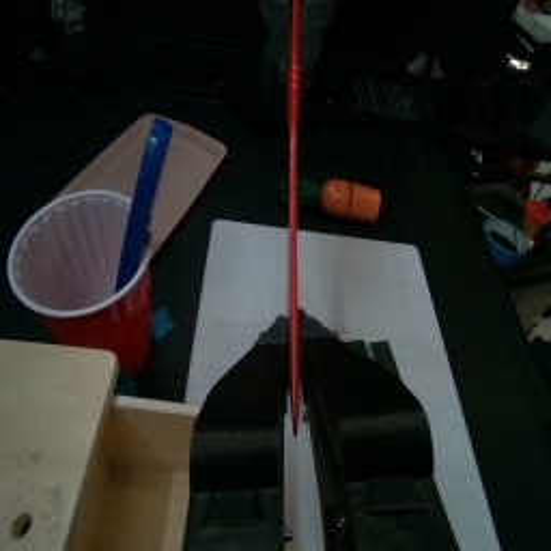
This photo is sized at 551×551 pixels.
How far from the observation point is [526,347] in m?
0.337

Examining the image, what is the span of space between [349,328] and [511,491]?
0.522 ft

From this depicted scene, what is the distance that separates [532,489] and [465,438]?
53 millimetres

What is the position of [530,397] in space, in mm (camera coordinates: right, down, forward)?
(237, 84, 307)

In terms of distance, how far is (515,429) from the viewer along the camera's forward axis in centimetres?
28.8

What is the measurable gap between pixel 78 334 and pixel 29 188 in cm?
26.8

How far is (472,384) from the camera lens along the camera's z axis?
307 mm

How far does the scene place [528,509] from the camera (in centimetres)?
25.4

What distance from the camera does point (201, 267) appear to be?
0.347 meters

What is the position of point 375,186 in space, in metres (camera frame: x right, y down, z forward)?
(0.137, -0.094, 0.459)

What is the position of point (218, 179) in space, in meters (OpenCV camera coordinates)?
(-0.076, -0.094, 0.429)

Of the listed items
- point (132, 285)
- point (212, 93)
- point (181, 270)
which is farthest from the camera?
point (212, 93)

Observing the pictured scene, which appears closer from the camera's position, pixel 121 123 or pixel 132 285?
pixel 132 285

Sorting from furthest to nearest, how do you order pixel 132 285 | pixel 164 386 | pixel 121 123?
1. pixel 121 123
2. pixel 164 386
3. pixel 132 285

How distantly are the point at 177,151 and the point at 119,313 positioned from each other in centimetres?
28.4

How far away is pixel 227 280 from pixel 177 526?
0.172 metres

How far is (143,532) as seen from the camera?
0.709ft

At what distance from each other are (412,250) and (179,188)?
0.943ft

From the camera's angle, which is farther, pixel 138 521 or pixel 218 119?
pixel 218 119

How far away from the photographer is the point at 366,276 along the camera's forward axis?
36.4cm

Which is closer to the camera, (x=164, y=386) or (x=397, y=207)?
(x=164, y=386)

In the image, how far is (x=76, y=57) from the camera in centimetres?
57.9

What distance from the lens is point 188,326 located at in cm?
30.8
